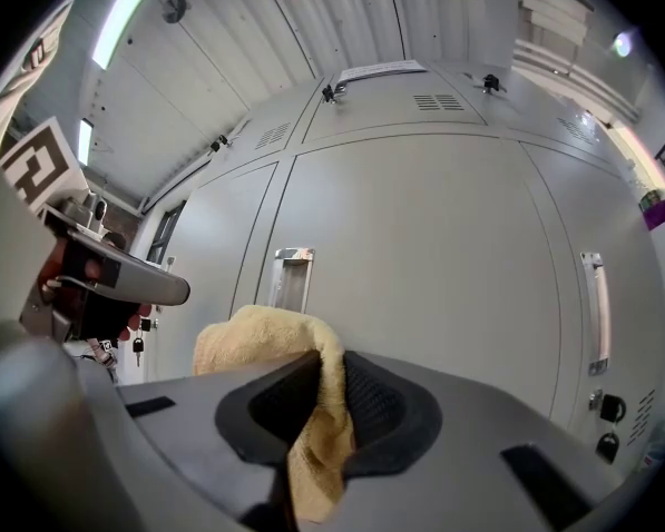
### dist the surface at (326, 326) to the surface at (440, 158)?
18.6 centimeters.

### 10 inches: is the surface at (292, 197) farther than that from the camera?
No.

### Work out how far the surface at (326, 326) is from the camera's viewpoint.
11.2 centimeters.

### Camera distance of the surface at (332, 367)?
10.1 centimeters.

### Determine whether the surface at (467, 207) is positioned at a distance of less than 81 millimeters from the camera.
No.

